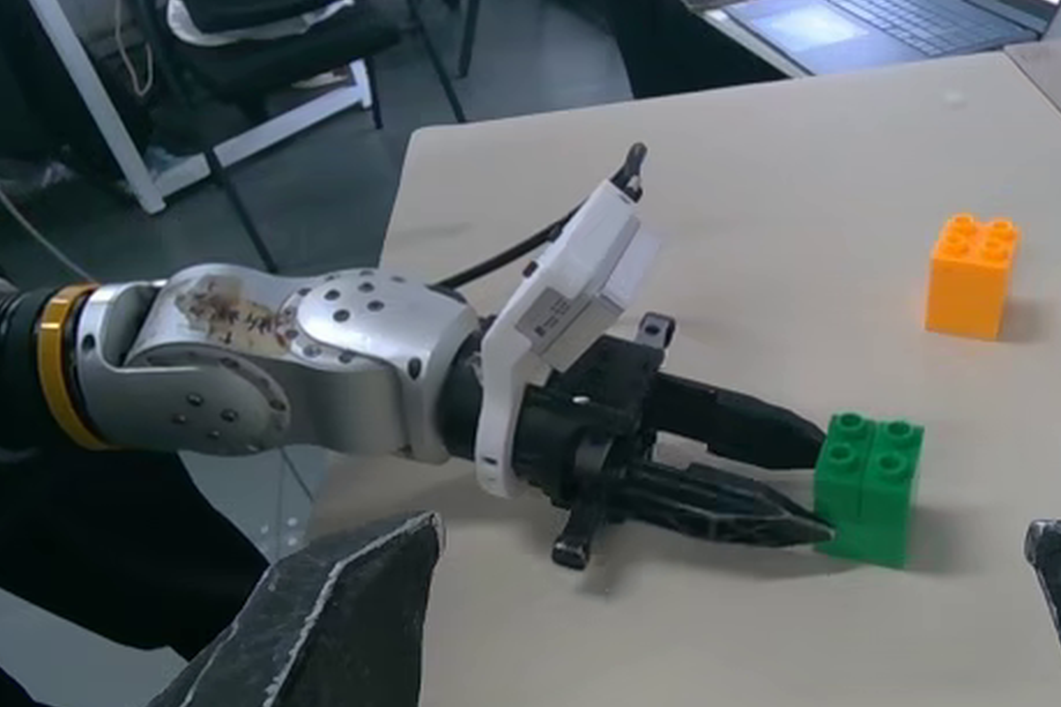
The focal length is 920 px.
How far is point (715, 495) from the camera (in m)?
0.30
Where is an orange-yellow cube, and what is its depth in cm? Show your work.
Pixel: (974, 252)
Opposite edges: (958, 333), (980, 222)
Span in the image = √((980 - 958)² + (333 - 222)²) = 113 px
Actual span ≈ 5.0 cm
Depth = focal length · actual span / span in the image = 920 · 5.0 / 113 = 40.7 cm
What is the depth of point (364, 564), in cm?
8.1
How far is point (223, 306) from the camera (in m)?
0.31
